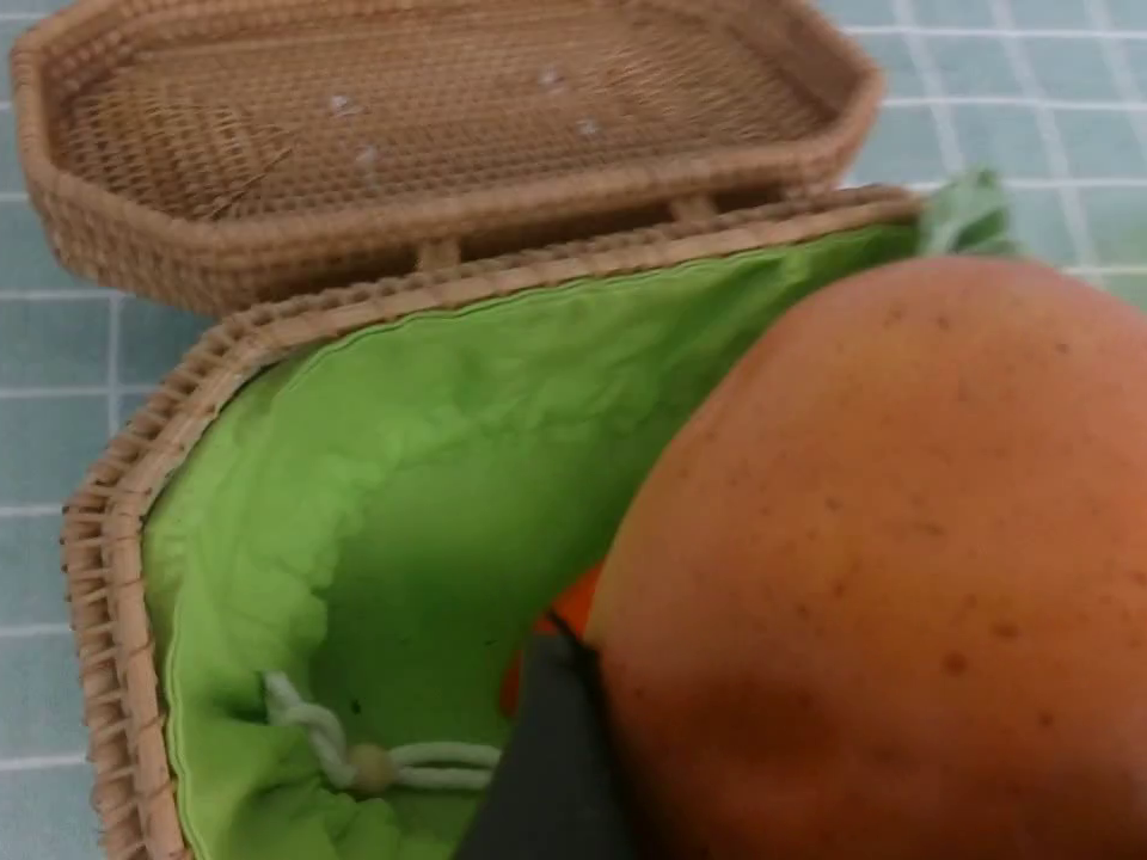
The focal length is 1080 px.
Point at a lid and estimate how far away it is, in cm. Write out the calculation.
Location: (442, 133)
Opposite edges: (19, 157), (853, 157)
Apparent span = 853 - 19 = 834 px
Real span ~ 26.0 cm
Distance from the camera = focal length * real span / apparent span = 1080 * 26.0 / 834 = 33.7 cm
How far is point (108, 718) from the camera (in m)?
0.23
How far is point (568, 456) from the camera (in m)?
0.36
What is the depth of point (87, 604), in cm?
24.1
